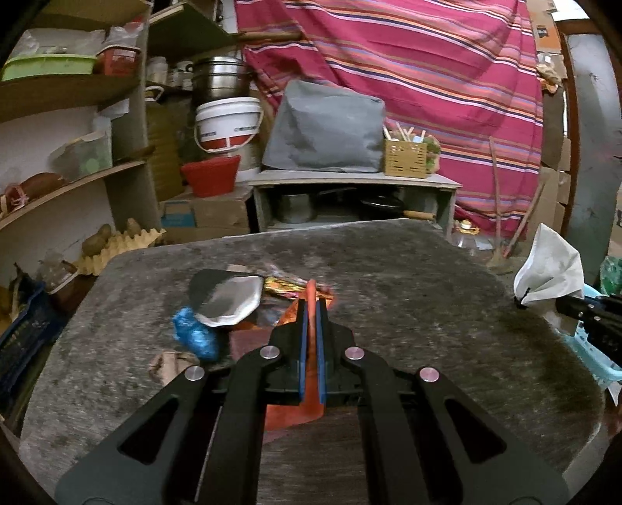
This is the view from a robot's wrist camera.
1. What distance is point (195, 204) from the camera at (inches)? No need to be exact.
The depth is 28 in.
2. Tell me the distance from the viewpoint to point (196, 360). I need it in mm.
Roughly 201 mm.
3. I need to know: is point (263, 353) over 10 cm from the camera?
no
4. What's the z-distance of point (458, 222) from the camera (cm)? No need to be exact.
Estimated at 109 cm.
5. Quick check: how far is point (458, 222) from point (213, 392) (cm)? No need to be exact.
Straight line: 132 cm.
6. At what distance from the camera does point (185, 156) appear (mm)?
Maybe 930 mm.
